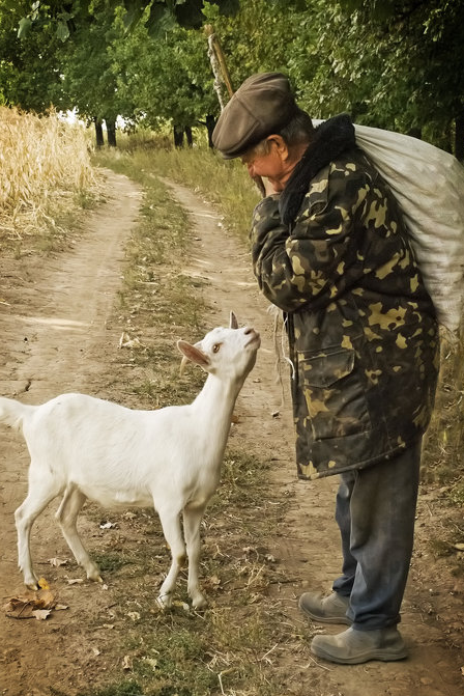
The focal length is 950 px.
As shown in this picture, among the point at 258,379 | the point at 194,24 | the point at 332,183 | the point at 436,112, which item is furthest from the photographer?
the point at 436,112

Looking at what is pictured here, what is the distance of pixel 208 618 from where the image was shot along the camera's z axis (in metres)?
4.31

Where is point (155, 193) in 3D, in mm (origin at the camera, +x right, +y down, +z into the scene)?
(-1583, -3210, 19753)

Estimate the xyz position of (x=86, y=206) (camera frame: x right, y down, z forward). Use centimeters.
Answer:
(-253, -245, 1651)

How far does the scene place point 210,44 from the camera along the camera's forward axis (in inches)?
229

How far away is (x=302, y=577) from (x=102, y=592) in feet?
3.43

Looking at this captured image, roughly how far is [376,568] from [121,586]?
51.2 inches

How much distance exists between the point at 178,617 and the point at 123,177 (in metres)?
21.3

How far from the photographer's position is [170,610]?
432cm

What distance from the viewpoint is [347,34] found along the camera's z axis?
979 centimetres

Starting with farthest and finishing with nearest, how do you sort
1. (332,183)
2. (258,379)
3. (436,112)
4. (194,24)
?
1. (436,112)
2. (258,379)
3. (194,24)
4. (332,183)

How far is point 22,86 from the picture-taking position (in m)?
33.0

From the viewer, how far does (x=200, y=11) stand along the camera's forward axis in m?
5.19

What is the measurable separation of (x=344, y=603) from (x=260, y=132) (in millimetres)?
2252

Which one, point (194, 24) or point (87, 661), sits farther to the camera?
point (194, 24)

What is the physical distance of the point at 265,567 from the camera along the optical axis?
16.0 ft

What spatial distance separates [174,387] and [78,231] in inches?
292

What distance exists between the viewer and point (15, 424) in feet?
14.6

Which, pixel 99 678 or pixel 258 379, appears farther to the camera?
pixel 258 379

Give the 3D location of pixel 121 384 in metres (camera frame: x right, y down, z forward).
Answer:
(-0.86, 0.28, 7.37)

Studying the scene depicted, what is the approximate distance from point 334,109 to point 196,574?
8728 millimetres

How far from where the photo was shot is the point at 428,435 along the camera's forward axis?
20.5 ft

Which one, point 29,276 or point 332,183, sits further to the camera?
point 29,276
